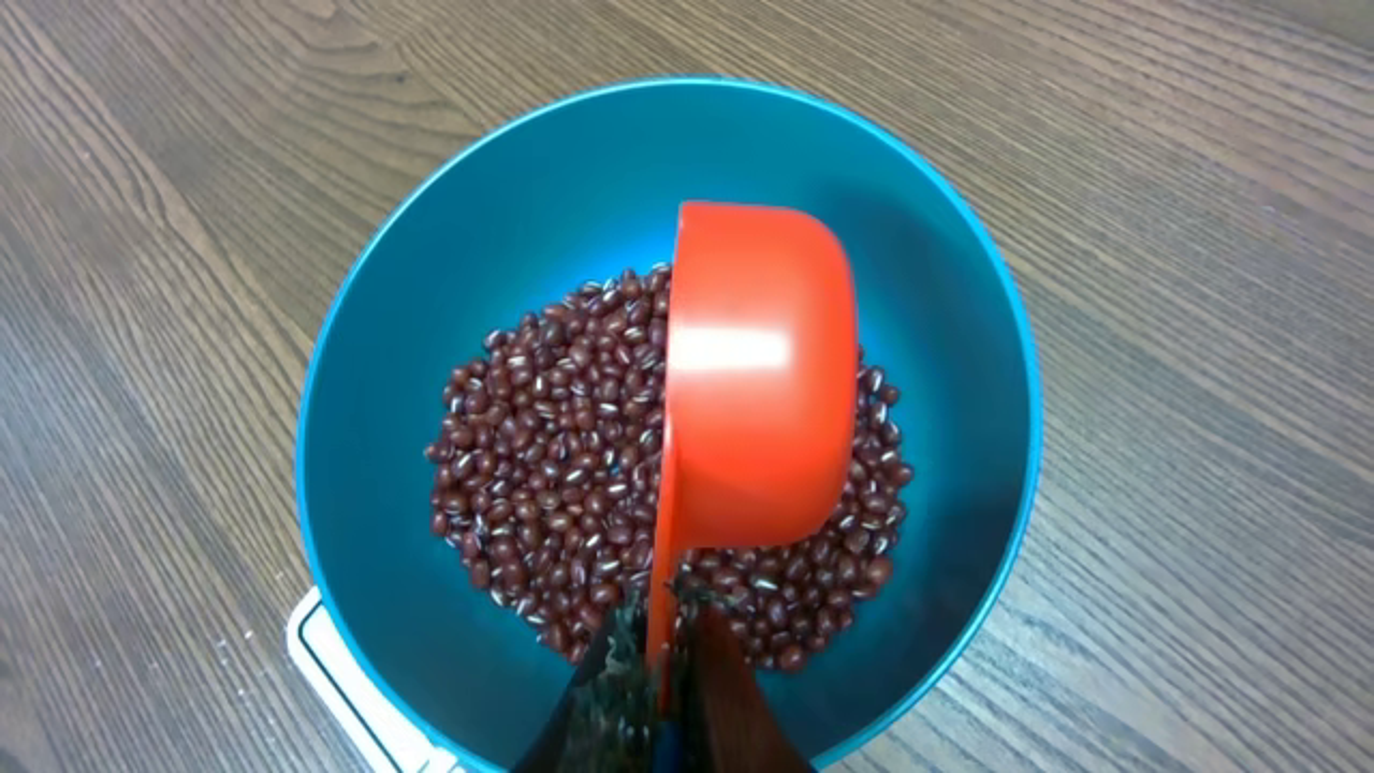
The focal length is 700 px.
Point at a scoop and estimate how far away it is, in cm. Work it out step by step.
Location: (761, 301)
Edges: (664, 433), (849, 446)
Span in the image = √((849 − 664)² + (446 − 433)²) = 185 px
True span ≈ 2.9 cm
Depth = focal length × true span ÷ span in the image = 700 × 2.9 ÷ 185 = 11.0 cm
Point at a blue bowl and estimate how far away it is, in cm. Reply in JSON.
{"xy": [546, 211], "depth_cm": 20.6}
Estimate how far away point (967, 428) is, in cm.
16.7
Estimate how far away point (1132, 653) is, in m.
0.21
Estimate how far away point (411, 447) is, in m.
0.19
